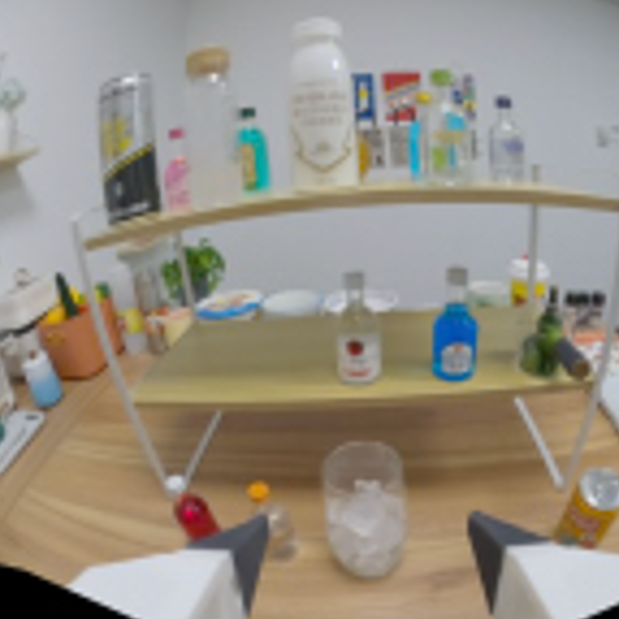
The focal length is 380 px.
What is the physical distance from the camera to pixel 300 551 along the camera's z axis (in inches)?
13.04

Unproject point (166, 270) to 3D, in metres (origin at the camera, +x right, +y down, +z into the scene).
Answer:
(-0.596, -0.167, 1.491)

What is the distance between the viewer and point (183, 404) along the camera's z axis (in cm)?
34.6

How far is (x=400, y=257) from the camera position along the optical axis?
2.073 metres

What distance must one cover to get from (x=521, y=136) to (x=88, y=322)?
2.791 feet

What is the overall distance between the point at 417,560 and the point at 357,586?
0.216ft

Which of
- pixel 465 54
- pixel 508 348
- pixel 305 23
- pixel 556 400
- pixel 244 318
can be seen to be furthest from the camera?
pixel 465 54

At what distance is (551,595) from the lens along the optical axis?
0.164 ft

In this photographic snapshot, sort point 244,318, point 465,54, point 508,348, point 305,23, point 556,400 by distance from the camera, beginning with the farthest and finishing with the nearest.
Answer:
point 465,54, point 244,318, point 556,400, point 508,348, point 305,23

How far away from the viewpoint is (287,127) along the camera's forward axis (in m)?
1.904

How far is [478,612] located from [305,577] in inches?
6.68

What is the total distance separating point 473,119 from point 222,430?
77.98 inches

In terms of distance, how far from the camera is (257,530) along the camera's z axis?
4.40 inches

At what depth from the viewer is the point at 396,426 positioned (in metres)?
0.505

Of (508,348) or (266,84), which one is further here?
(266,84)

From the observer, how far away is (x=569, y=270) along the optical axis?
1924 millimetres

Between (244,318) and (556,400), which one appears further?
(244,318)

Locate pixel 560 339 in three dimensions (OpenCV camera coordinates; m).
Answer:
(0.212, 0.023, 0.270)

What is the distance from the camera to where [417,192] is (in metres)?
0.246

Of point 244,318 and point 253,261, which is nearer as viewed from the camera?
point 244,318

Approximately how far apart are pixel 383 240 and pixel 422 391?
6.005 ft

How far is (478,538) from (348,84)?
294mm

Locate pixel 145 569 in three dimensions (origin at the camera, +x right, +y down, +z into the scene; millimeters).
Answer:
(-46, 65, 74)
